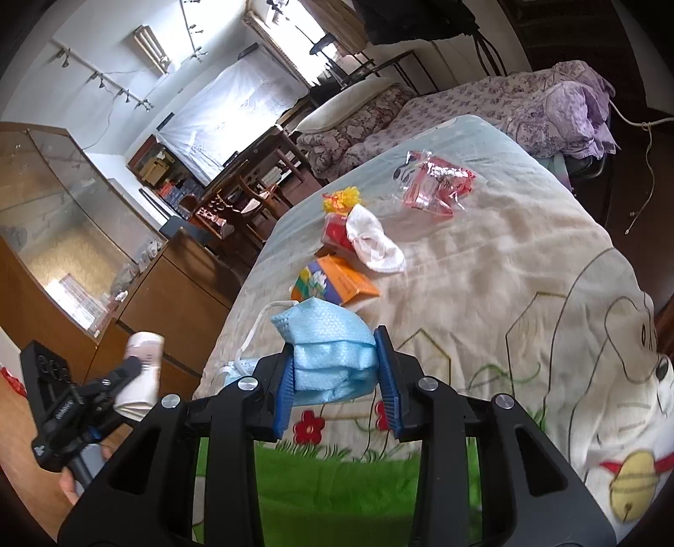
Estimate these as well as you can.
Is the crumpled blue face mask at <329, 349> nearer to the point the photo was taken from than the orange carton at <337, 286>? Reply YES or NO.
YES

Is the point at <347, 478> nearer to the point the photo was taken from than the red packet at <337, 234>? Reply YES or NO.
YES

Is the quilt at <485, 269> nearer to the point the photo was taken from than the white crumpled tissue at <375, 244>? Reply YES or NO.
YES

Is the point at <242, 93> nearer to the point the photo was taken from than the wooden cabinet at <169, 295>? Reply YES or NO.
NO

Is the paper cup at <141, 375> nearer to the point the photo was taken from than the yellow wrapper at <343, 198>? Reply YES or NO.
YES

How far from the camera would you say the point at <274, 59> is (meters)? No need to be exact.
Estimated at 2.74 meters.

